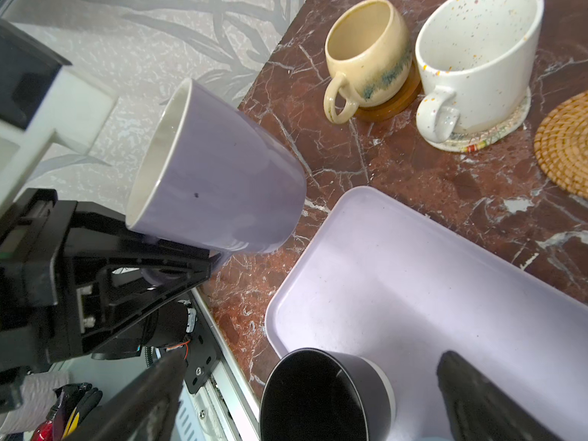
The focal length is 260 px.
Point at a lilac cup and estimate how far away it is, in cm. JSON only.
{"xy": [220, 184], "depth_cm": 13.0}
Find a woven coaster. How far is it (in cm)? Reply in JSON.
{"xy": [476, 142], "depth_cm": 27.5}
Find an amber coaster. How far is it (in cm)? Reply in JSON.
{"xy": [393, 103], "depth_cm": 34.2}
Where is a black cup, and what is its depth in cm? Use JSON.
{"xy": [315, 396], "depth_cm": 24.6}
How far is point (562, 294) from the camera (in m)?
0.195
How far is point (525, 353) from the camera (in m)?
0.204
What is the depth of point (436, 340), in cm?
23.9
